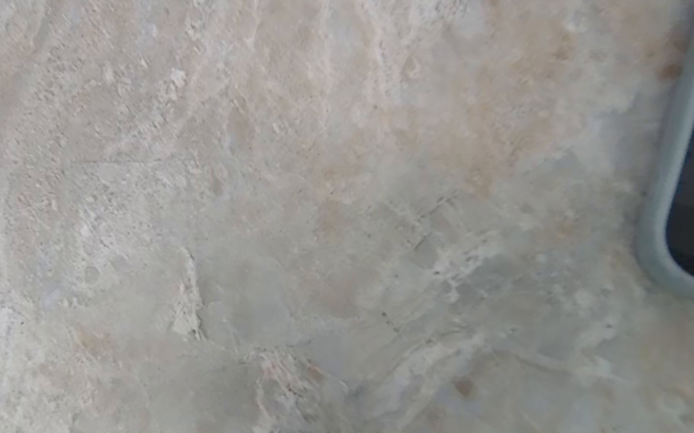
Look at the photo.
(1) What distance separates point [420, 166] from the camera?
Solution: The camera is 160 millimeters from point [420, 166].
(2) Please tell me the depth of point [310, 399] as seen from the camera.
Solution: About 146 millimeters from the camera.
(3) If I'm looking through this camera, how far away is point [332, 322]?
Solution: Point [332, 322] sits about 151 millimeters away.
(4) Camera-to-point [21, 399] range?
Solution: Looks like 145 millimeters.
